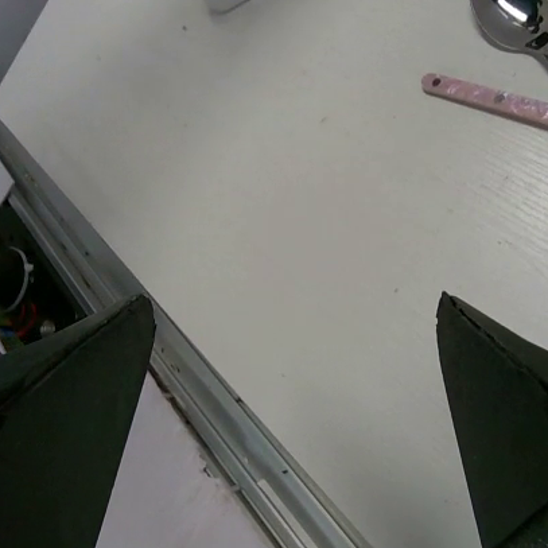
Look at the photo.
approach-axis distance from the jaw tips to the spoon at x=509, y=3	0.243 m
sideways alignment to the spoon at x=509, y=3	0.125 m to the right
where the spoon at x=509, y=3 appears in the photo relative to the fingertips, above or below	above
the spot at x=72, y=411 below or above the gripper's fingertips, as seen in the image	below
